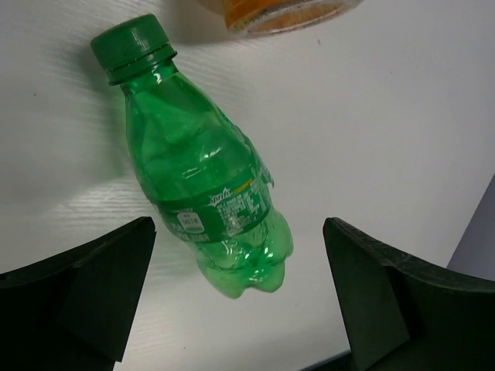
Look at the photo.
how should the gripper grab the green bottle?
Close the jaws across its body with a light squeeze so the thin plastic doesn't crumple.
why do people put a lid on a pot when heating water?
The lid keeps heat and steam in, so the water boils sooner.
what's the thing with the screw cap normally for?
It's normally used to hold a drink, such as soda.
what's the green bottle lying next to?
It's next to an orange, round-ended object that's partly cut off at the top of the view.
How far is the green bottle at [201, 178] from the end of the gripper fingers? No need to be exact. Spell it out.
Thirty-one millimetres
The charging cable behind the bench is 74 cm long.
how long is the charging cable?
74 cm
